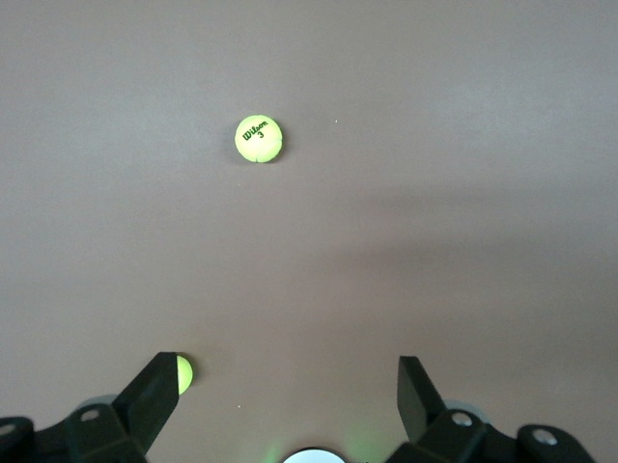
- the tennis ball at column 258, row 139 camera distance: 528 mm
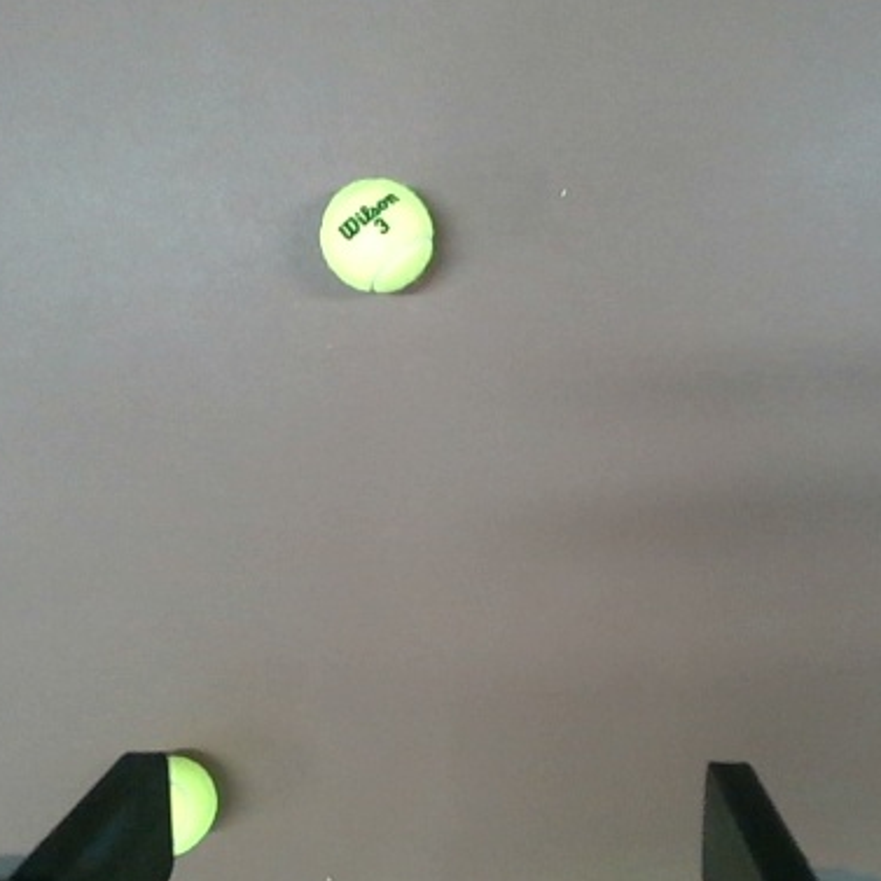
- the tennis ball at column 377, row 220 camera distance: 530 mm
